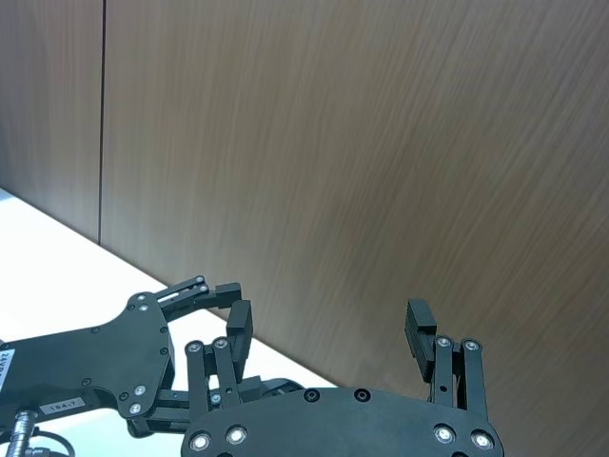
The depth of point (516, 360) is 16.3 inches.
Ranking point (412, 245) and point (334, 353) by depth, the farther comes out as point (334, 353).
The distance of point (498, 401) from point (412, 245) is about 8.6 inches.
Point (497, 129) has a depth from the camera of 13.6 inches.
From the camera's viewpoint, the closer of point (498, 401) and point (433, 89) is point (433, 89).
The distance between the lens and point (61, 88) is 22.5 inches.
